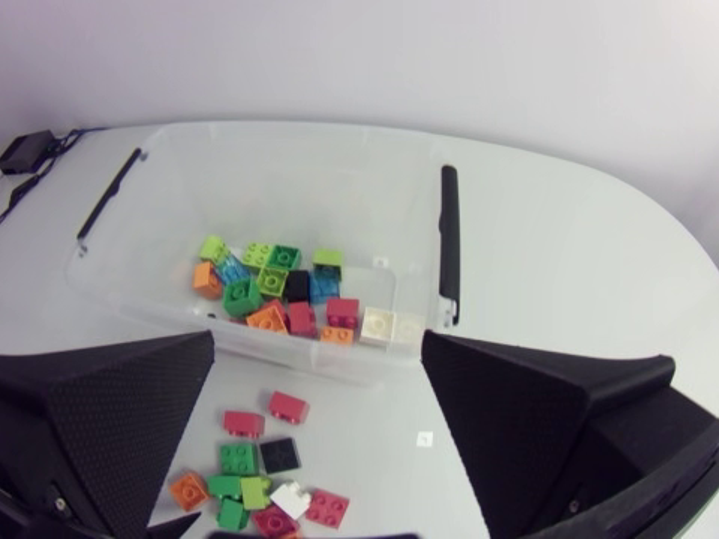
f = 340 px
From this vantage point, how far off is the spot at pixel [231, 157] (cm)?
The depth is 29.8 centimetres.
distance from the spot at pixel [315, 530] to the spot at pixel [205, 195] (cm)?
Straight line: 36.7 centimetres.
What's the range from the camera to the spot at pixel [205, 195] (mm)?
The depth is 339 millimetres.
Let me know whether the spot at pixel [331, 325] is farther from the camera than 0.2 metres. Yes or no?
Yes
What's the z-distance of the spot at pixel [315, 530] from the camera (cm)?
Its depth is about 25.4 centimetres.
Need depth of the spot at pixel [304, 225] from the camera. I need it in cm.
The depth is 35.8 centimetres.
